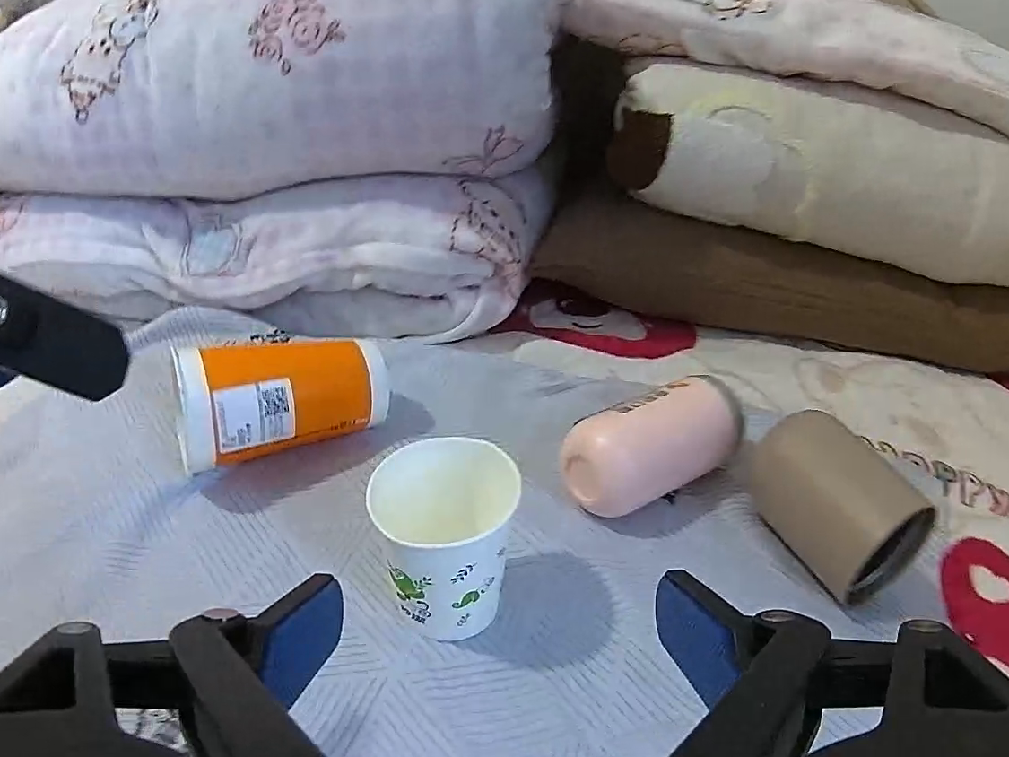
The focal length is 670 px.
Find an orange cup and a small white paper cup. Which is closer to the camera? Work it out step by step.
Orange cup: pixel (281, 415), depth ≈ 38.5 cm
Small white paper cup: pixel (447, 535), depth ≈ 28.4 cm
Comparison: 28.4 < 38.5
Closer to the camera: small white paper cup
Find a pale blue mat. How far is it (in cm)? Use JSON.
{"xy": [47, 530], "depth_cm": 34.8}
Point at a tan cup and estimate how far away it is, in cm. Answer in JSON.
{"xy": [841, 503], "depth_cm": 32.2}
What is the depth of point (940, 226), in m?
0.502
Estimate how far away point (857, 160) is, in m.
0.495
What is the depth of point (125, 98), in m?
0.460
